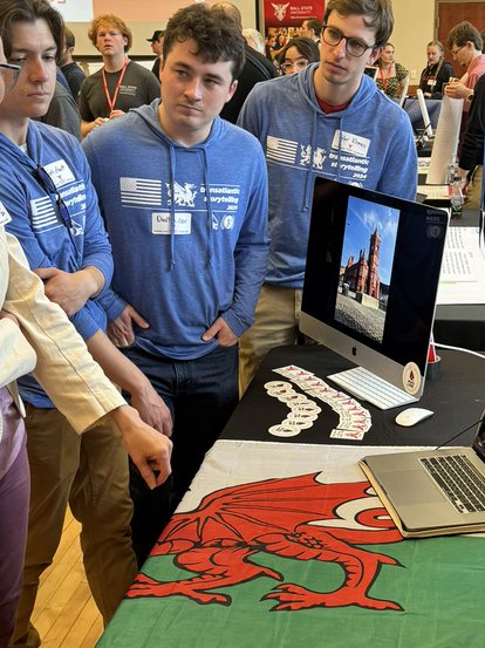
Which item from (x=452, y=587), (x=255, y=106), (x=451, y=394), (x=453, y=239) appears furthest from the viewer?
(x=453, y=239)

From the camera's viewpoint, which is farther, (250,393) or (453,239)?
(453,239)

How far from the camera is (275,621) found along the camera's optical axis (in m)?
1.27

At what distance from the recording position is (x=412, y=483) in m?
1.61

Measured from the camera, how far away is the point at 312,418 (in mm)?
1969

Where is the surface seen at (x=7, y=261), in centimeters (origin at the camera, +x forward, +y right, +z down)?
(163, -39, -10)

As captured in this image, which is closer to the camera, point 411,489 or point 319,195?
point 411,489

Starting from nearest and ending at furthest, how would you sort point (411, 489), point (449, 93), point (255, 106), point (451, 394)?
point (411, 489), point (451, 394), point (255, 106), point (449, 93)

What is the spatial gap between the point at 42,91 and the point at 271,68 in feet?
10.4

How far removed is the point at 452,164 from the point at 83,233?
8.62ft

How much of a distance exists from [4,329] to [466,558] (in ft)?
2.60

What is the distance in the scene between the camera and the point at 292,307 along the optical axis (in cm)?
272

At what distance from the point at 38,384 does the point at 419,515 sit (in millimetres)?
893

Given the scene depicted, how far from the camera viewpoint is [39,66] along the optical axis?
1.96 meters

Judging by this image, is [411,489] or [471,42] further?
[471,42]

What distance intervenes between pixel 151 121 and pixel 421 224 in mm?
784

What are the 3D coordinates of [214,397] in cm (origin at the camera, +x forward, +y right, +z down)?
(239, -7, 19)

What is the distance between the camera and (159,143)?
7.51 ft

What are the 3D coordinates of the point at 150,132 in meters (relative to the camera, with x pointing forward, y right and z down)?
(2.31, -0.22, -0.46)

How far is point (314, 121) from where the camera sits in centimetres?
271

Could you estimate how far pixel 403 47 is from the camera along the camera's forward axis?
934 centimetres

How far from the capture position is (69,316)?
2052 millimetres

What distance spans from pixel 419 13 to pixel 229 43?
764 centimetres
